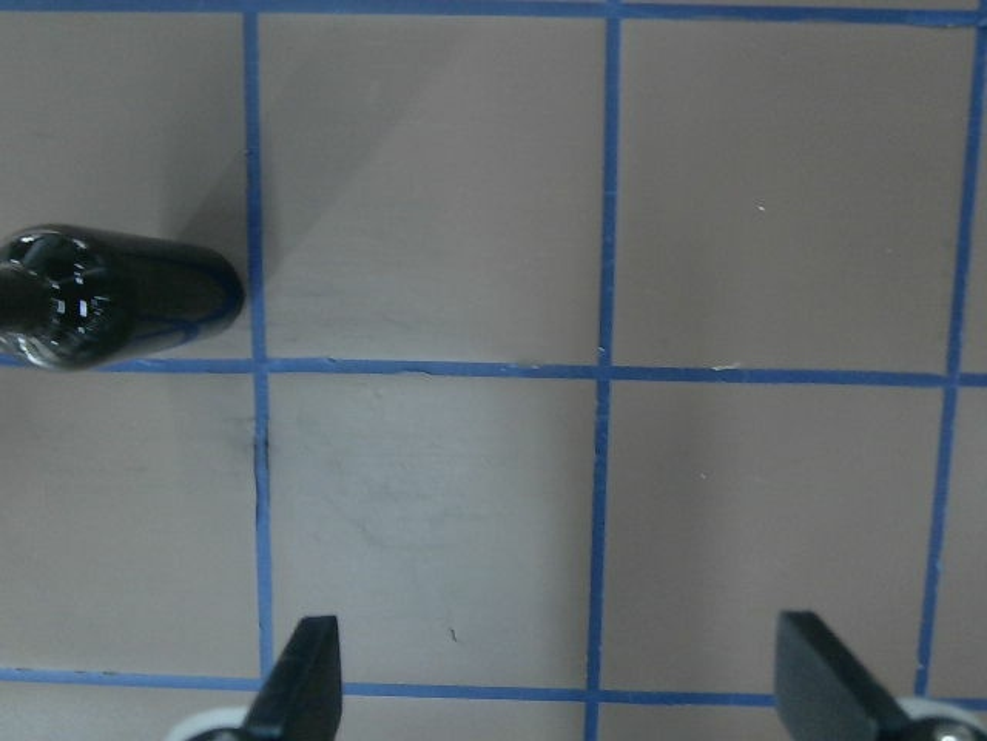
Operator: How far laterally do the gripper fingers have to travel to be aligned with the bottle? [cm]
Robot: Just about 20.5cm left.
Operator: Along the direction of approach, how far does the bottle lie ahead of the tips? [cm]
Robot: 18.5cm ahead.
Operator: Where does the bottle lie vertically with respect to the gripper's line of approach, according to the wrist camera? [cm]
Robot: Just 7.4cm up.
